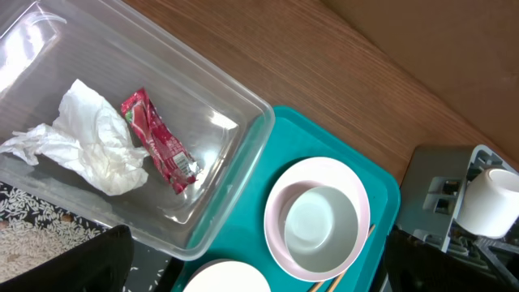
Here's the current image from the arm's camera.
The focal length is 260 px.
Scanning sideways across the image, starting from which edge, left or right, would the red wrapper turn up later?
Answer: Right
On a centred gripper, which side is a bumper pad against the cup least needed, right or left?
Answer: Left
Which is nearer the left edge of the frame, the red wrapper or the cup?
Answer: The red wrapper
